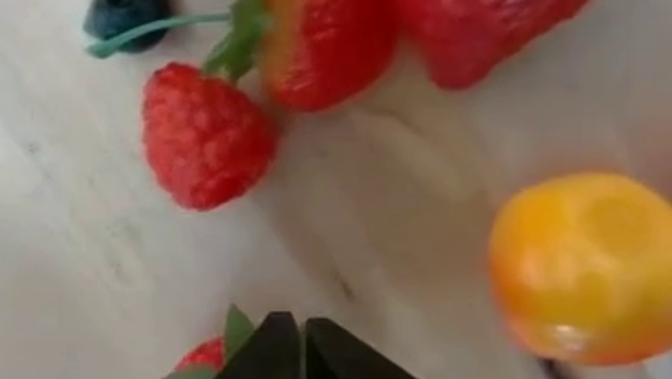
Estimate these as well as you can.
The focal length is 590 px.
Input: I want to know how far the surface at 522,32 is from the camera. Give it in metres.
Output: 0.089 metres
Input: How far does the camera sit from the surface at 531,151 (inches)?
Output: 4.4 inches
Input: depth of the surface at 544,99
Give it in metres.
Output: 0.111 metres
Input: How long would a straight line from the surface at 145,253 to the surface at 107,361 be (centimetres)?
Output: 3.0 centimetres
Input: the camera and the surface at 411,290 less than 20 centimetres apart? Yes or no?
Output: yes
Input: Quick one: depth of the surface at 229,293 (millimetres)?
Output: 125 millimetres
